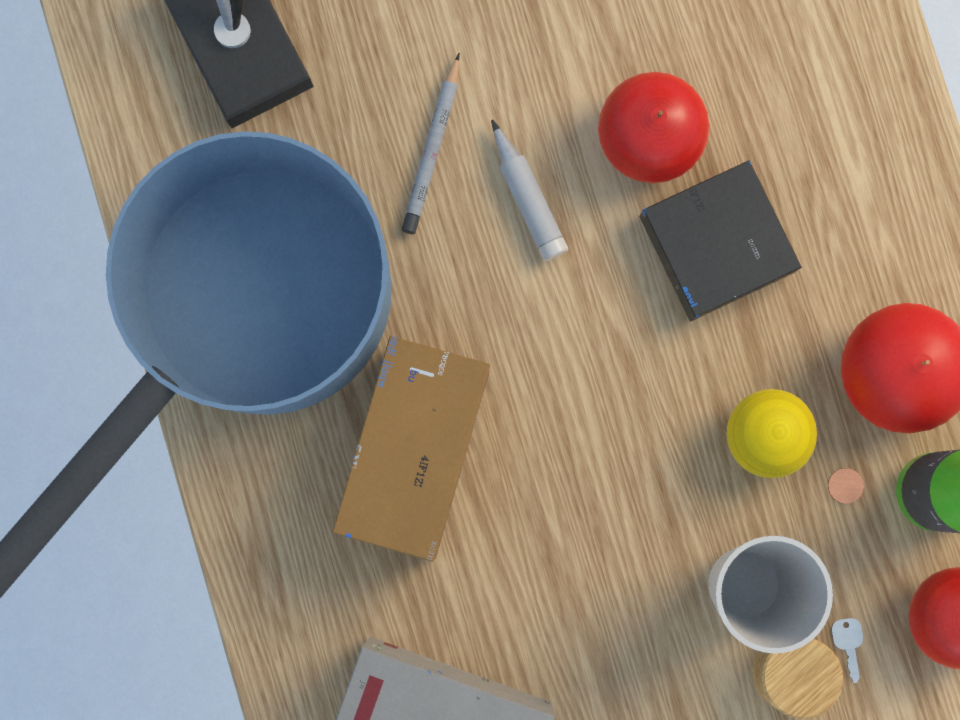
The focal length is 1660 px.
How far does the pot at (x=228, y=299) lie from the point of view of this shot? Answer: Approximately 108.9 centimeters.
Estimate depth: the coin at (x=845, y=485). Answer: I'd estimate 108.1 centimeters.
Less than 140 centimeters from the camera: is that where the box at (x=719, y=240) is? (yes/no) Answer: yes
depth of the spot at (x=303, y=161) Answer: Its depth is about 104.7 centimeters.
